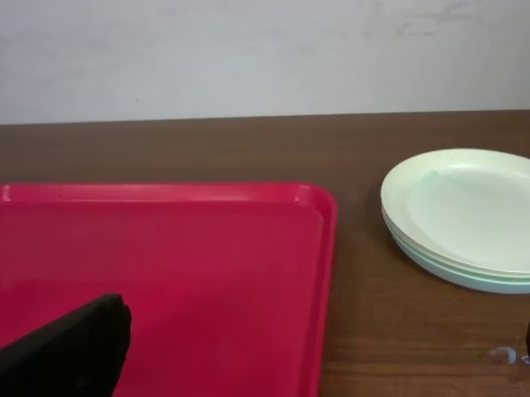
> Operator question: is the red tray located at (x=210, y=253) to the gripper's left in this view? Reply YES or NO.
YES.
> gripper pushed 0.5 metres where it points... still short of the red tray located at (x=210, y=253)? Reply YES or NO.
NO.
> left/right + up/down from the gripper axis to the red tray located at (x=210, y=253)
Left: 0.103 metres and down: 0.154 metres.
